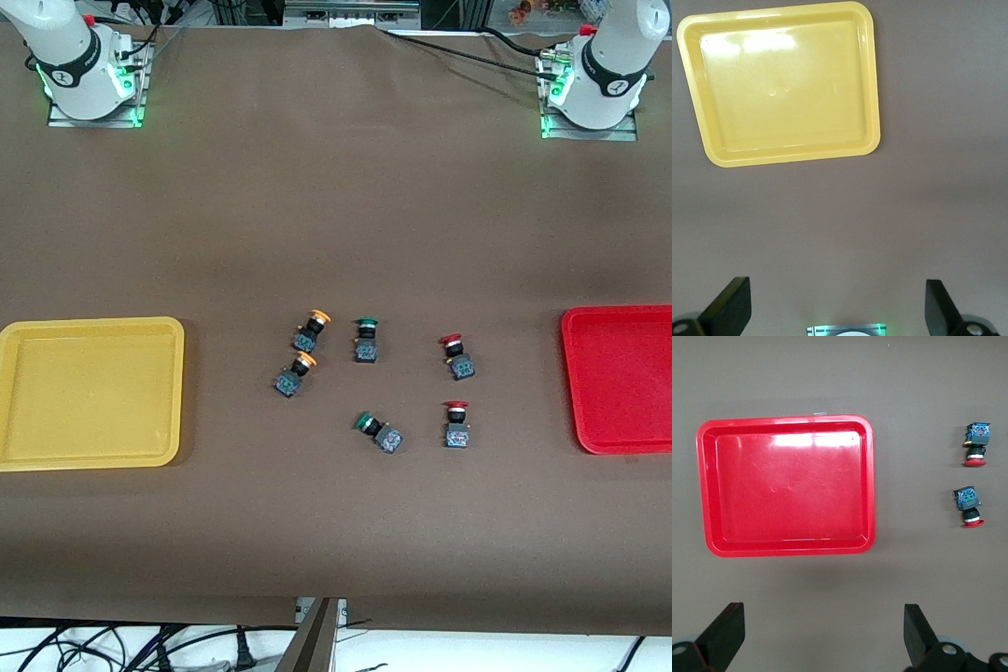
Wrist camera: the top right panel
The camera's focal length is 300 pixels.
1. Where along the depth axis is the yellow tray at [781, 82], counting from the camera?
In camera coordinates, the yellow tray at [781, 82] has a depth of 0.557 metres.
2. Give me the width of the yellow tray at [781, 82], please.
The true width of the yellow tray at [781, 82] is 0.335 metres.
